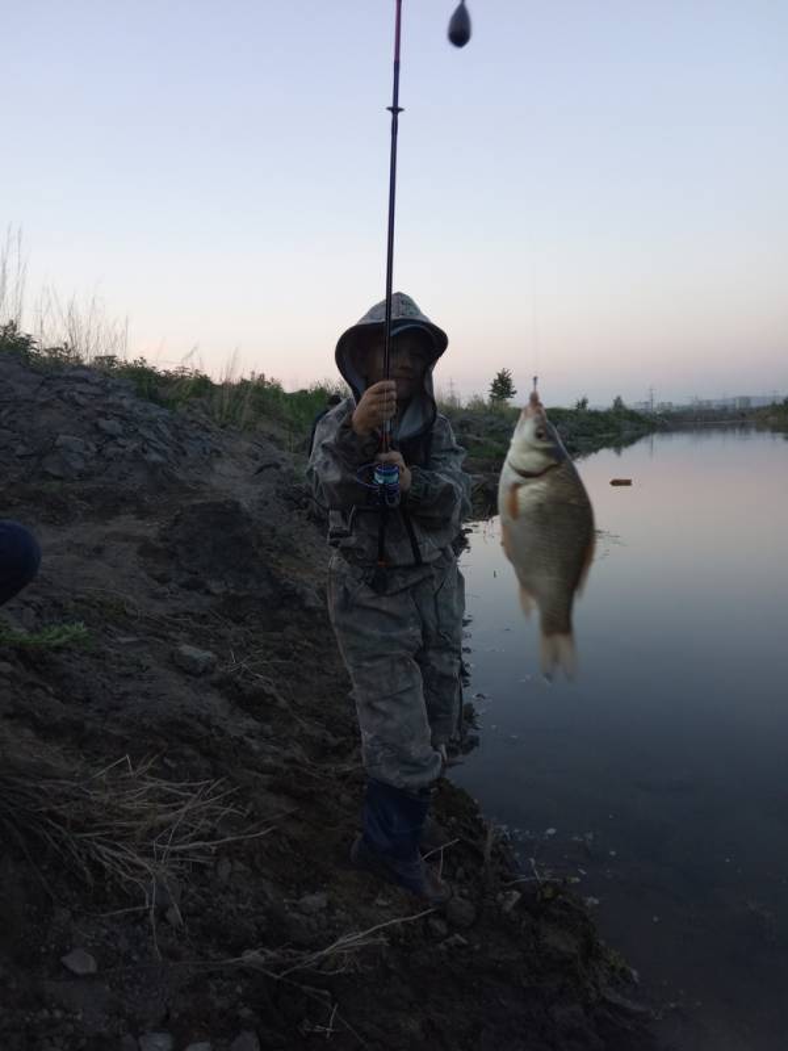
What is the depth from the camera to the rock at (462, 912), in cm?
331.4
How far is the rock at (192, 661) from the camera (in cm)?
472.3
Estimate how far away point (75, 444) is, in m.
7.832
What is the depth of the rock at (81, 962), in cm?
236.7
